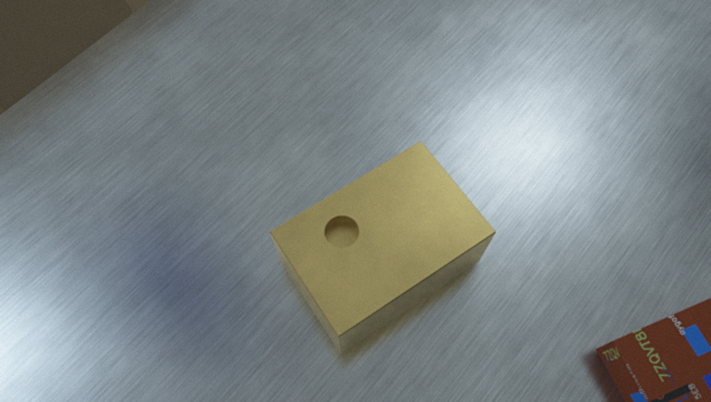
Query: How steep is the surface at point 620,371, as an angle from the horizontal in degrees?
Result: 90°.
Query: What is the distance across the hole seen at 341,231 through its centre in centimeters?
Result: 2.2 cm.
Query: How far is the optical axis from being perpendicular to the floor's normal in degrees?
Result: 66°.
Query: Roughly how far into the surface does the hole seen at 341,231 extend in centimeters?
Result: 1.2 cm.
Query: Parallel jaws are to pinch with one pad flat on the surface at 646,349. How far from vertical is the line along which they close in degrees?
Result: 0°.
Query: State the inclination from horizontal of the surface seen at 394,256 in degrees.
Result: 0°.
